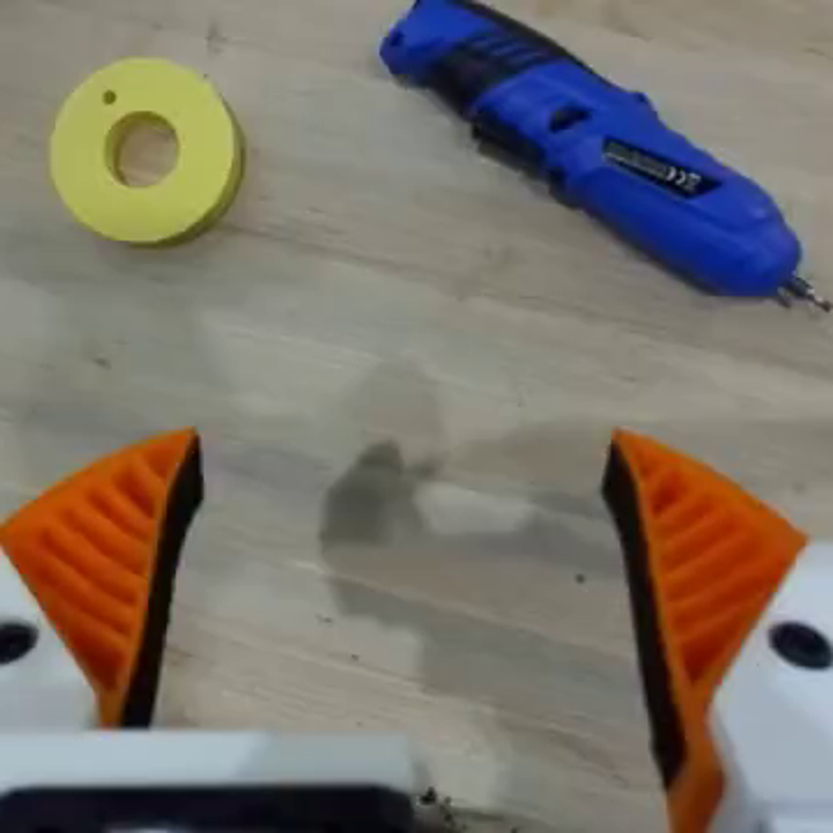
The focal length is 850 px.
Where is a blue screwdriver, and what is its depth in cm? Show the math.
Location: (591, 151)
Edges: (581, 210), (651, 103)
Size in the image = √((651 - 581)² + (210 - 103)²) = 128 px
True size ≈ 5.4 cm
Distance = focal length · true size / size in the image = 850 · 5.4 / 128 = 35.9 cm
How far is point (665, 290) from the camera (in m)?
0.40
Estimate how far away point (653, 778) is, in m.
0.39
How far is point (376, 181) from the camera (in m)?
0.41
